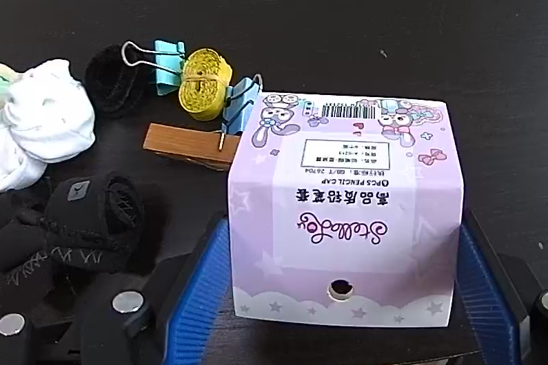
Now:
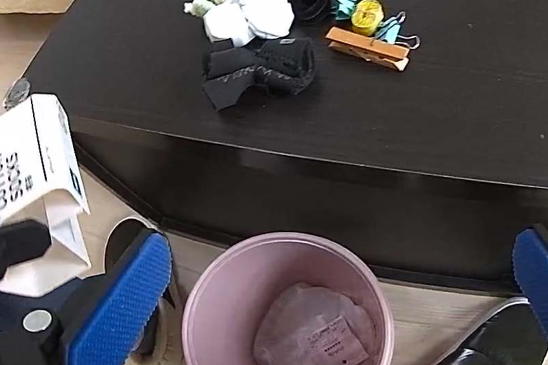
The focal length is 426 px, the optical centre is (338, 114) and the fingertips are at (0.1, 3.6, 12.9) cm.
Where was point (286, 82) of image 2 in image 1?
[96, 264]
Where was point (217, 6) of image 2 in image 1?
out of view
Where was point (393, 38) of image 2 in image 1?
[253, 123]
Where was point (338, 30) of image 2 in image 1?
[161, 129]
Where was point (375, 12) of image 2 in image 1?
[214, 76]
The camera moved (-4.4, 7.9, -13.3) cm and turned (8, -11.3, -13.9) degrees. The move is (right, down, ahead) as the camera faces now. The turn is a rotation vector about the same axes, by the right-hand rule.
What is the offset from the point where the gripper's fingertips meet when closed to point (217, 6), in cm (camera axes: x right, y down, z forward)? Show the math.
Same point in image 1: out of view, so can't triangulate
Depth by eye ≈ 34.0 cm
Right of the camera ≈ -10.2 cm
Down from the camera ≈ -9.1 cm
From the fingertips = (right, down, depth) − fingertips = (-10.2, -9.1, 34.0) − (0.1, 3.6, 12.9) = (-10.3, -12.7, 21.1) cm
Between the fingers? no
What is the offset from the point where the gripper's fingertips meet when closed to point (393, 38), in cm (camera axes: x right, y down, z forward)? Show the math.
Same point in image 1: (253, 123)
Lens distortion: small
With the camera's turn undone = (253, 123) rotated by (-8, 11.3, 13.9) degrees = (330, 171)
Disparity in y = 171 − 38 = 133 px
Pixels from centre = 171 − 114 = 57 px
Depth = (focal length × move down − pixels from centre × move ahead) / disparity = (426 × 7.9 − 57 × (-13.3)) / 133 = (3365.4 − (-758.1)) / 133 = 4123.5 / 133 = 31.0 cm
Right of the camera = (x − centre x) × depth / focal length = (393 − 338) × 31.0 / 426 = 4.0 cm
Down from the camera = (y − centre y) × depth / focal length = (38 − 114) × 31.0 / 426 = -5.5 cm
From the fingertips = (right, down, depth) − fingertips = (4.0, -5.5, 31.0) − (0.1, 3.6, 12.9) = (3.9, -9.1, 18.1) cm
Between the fingers? no
